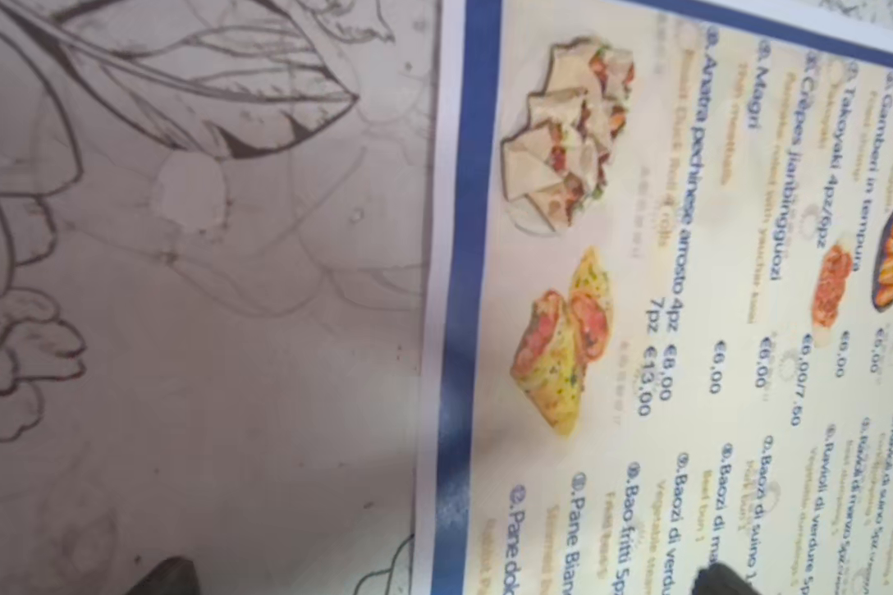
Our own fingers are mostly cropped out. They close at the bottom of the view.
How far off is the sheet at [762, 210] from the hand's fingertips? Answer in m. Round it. The distance separating the sheet at [762, 210] from the fingertips is 0.12 m.
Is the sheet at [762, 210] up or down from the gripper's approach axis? For pointing at the sheet at [762, 210], the required vertical shift in the gripper frame is up.
